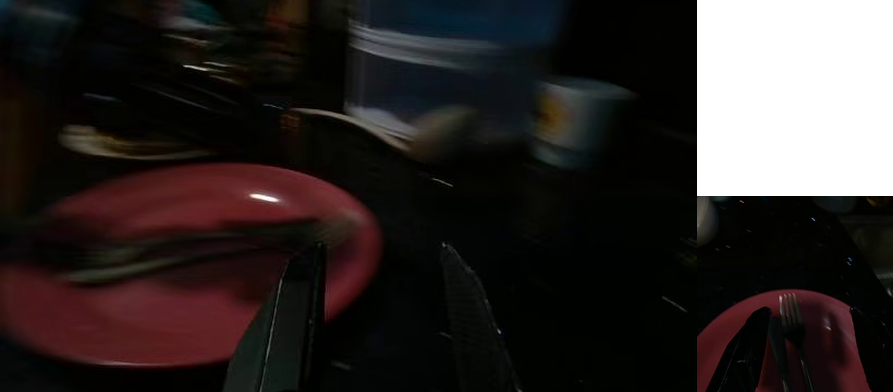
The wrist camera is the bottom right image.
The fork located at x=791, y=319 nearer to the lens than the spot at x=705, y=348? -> No
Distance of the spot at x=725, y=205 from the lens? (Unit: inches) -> Somewhere near 13.5 in.
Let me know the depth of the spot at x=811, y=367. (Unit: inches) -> Maybe 6.7 in.
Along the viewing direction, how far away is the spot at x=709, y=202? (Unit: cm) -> It's about 23.8 cm away.
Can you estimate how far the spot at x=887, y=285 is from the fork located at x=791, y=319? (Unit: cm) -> I'd say 45.7 cm.
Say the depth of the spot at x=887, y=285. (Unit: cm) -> That's 52.9 cm.
